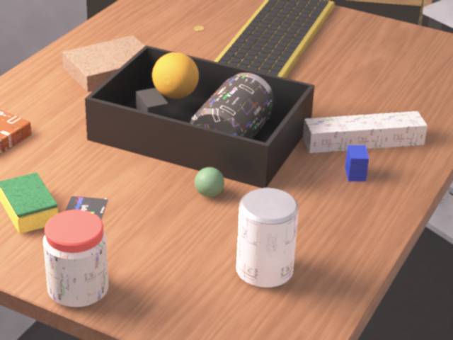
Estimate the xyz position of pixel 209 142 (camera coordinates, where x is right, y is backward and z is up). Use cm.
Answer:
(-2.5, -143.6, 4.0)

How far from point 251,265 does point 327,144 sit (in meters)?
0.347

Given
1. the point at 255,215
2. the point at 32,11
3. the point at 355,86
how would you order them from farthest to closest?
the point at 32,11
the point at 355,86
the point at 255,215

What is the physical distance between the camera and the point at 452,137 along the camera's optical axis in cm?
157.6

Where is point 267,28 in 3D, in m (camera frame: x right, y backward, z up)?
(0.077, -1.850, 0.266)

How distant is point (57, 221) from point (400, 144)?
0.604 meters

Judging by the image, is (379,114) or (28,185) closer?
(28,185)

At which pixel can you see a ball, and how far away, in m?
[209,182], 1.389 m

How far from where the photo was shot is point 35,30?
2153 mm

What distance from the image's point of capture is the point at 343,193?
4.713 feet

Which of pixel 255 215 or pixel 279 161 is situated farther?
pixel 279 161

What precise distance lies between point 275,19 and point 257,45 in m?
0.119

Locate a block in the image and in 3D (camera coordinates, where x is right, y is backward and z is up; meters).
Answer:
(357,163), at (0.192, -1.443, 0.010)

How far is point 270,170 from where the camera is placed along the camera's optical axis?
1.439 meters

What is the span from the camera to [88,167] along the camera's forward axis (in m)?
1.470

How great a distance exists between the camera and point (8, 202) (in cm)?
134.5

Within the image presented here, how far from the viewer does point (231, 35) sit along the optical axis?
6.075ft

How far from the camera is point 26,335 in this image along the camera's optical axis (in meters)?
2.475

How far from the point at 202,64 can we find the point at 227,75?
4.7cm
